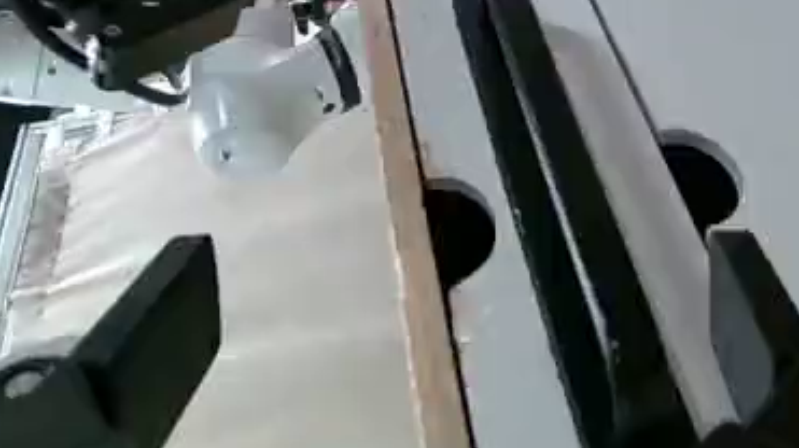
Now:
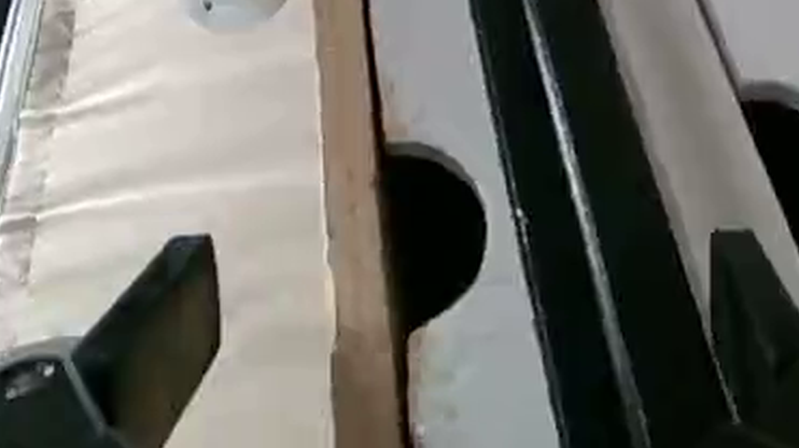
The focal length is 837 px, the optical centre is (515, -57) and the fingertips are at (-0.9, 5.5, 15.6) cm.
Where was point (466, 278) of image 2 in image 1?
[483, 256]
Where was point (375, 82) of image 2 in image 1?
[416, 143]
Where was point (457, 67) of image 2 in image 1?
[470, 130]
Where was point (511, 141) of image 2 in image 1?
[509, 168]
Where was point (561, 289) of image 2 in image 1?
[548, 257]
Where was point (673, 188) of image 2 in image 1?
[615, 199]
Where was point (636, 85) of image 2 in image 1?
[589, 136]
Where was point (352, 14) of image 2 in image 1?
[398, 101]
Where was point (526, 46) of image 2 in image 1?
[517, 111]
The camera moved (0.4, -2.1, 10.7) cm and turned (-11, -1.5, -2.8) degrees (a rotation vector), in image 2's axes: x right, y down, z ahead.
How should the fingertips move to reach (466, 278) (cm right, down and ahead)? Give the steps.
Same point in image 1: (483, 256)
Lens distortion: small
With the camera's turn undone = (483, 256) rotated by (11, 1.5, 2.8) degrees = (495, 82)
Disparity in y = 82 - 278 = -196 px
Pixels from centre = 82 - (-57) = 139 px
Depth = (focal length * move down - pixels from centre * move ahead) / disparity = (837 * (-2.1) - 139 * 10.7) / (-196) = (-1757.7 - 1487.3) / (-196) = -3245 / (-196) = 16.6 cm
Right of the camera = (x - centre x) * depth / focal length = (466 - 515) * 16.6 / 837 = -1.0 cm
Down from the camera = (y - centre y) * depth / focal length = (278 - (-57)) * 16.6 / 837 = 6.6 cm
From the fingertips = (right, down, depth) - fingertips = (-1.0, 6.6, 16.6) - (-0.9, 5.5, 15.6) = (-0.1, 1.1, 1.0) cm
Between the fingers? maybe
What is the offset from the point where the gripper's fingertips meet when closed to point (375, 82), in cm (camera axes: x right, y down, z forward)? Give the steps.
Same point in image 1: (416, 143)
Lens distortion: small
With the camera's turn undone = (416, 143) rotated by (11, 1.5, 2.8) degrees = (435, -26)
Disparity in y = -26 - 82 = -108 px
Pixels from centre = -26 - (-57) = 31 px
Depth = (focal length * move down - pixels from centre * move ahead) / disparity = (837 * (-2.1) - 31 * 10.7) / (-108) = (-1757.7 - 331.7) / (-108) = -2089.4 / (-108) = 19.3 cm
Right of the camera = (x - centre x) * depth / focal length = (375 - 515) * 19.3 / 837 = -3.2 cm
Down from the camera = (y - centre y) * depth / focal length = (82 - (-57)) * 19.3 / 837 = 3.2 cm
From the fingertips = (right, down, depth) - fingertips = (-3.2, 3.2, 19.3) - (-0.9, 5.5, 15.6) = (-2.3, -2.3, 3.7) cm
Between the fingers? no
